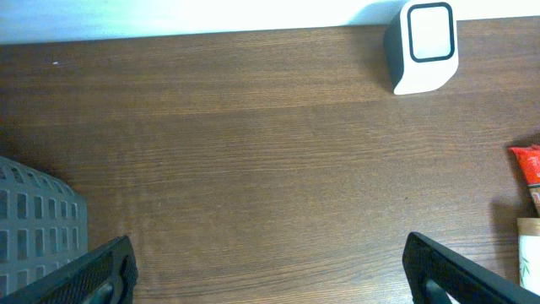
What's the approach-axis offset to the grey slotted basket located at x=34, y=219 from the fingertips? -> Approximately 15.4 centimeters
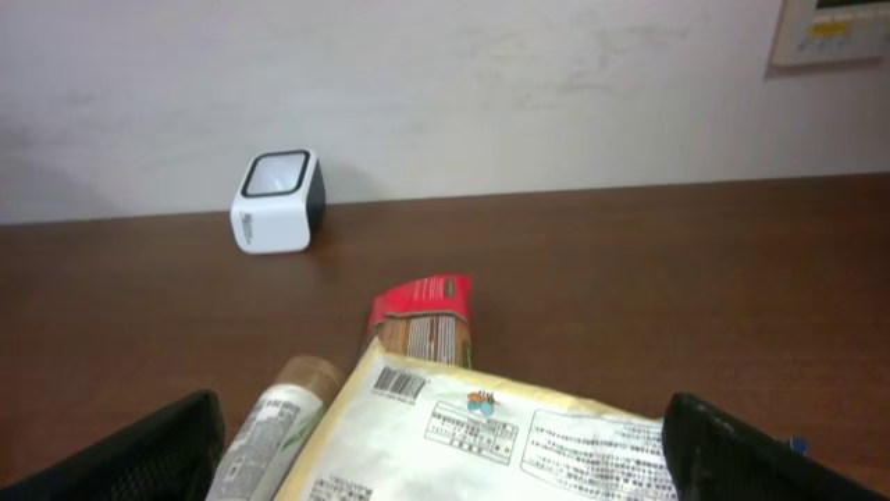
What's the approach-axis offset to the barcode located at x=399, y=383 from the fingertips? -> Approximately 11.4 centimeters
